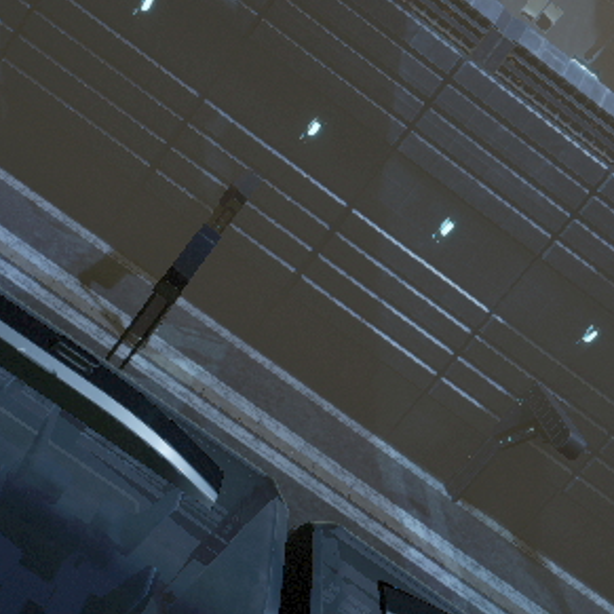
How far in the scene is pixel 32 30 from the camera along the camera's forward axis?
20375 mm

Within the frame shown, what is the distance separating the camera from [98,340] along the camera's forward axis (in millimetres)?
17570

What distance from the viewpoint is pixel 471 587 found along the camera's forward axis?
20391mm

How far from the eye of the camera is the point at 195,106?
70.3ft

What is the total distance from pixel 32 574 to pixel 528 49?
20.0 meters

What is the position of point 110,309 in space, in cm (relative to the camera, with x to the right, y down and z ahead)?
(-555, -7, 1930)

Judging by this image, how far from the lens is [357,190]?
865 inches

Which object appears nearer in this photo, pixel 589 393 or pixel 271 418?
pixel 271 418

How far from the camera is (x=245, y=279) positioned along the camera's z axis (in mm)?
23058

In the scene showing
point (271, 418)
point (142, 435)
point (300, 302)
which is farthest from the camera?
point (300, 302)

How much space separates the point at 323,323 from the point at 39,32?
13340 millimetres

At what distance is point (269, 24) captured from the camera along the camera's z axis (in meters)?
20.1

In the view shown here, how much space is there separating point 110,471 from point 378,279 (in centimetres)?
1201

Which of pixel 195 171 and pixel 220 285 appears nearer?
pixel 195 171

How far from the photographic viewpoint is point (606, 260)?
22274 millimetres

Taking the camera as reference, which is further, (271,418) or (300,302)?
(300,302)

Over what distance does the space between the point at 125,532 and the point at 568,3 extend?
32.6 m

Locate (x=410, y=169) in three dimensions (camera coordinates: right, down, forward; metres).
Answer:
(3.37, -4.58, 21.69)

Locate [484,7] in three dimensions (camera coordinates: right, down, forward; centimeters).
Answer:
(569, -965, 2042)

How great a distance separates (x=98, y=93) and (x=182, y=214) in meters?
4.75

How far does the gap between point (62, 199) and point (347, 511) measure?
43.7ft

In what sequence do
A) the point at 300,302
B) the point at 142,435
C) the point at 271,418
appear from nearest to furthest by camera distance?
the point at 142,435 → the point at 271,418 → the point at 300,302

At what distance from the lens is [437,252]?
2256cm
